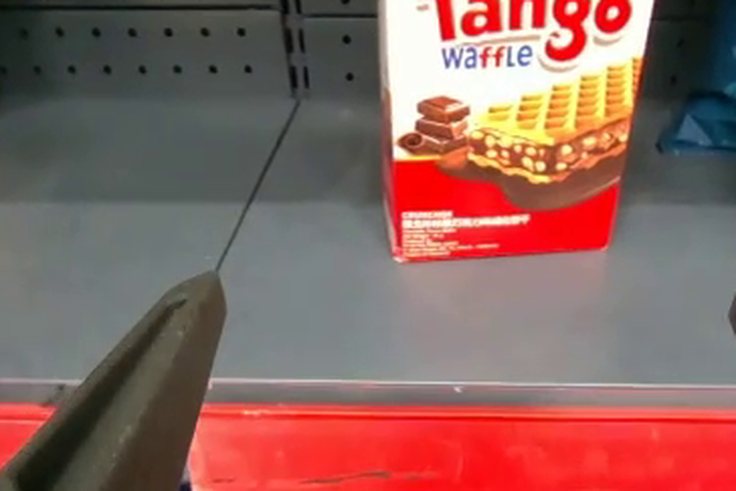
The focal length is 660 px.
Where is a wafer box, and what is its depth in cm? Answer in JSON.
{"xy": [510, 97], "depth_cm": 29.0}
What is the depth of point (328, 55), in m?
0.480
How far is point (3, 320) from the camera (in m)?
0.299
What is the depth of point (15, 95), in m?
0.464
